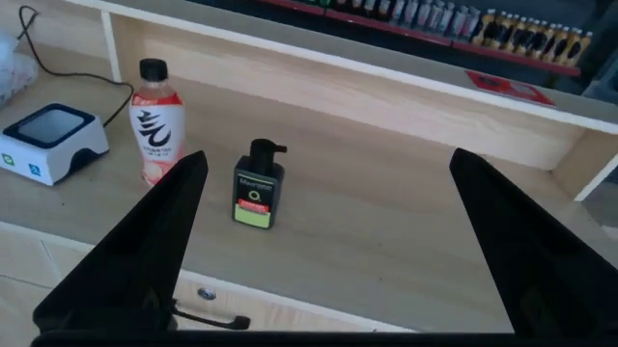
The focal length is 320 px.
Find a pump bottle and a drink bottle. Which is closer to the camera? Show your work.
Pump bottle: pixel (257, 188), depth ≈ 42.3 cm
Drink bottle: pixel (157, 120), depth ≈ 37.1 cm
Comparison: 37.1 < 42.3
Answer: drink bottle
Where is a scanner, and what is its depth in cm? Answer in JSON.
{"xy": [48, 140], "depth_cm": 44.8}
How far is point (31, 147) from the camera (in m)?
0.432
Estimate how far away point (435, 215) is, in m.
0.583
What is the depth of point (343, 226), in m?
0.518
